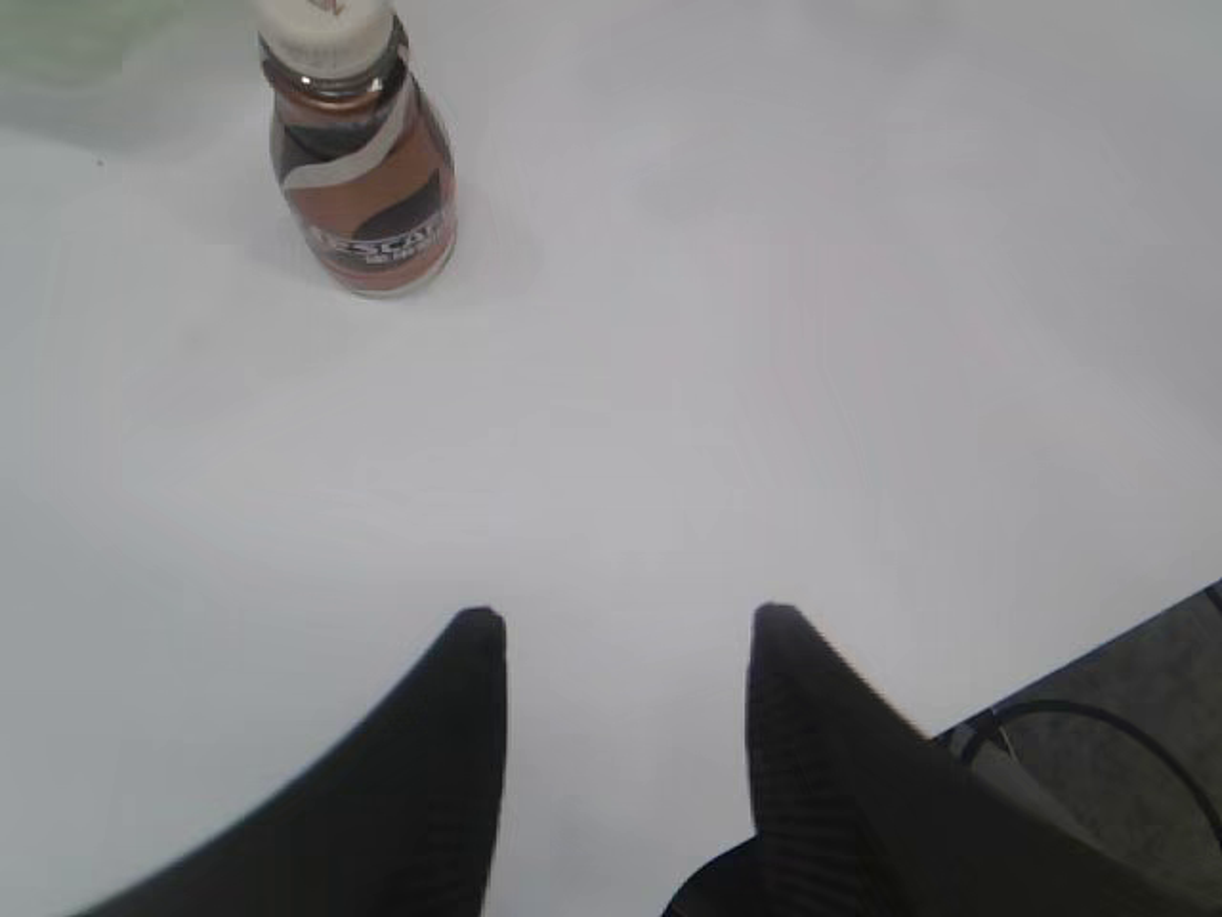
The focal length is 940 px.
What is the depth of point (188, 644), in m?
0.347
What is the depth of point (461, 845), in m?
0.093
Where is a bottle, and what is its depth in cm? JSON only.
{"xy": [363, 163], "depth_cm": 27.8}
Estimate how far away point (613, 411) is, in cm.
38.4
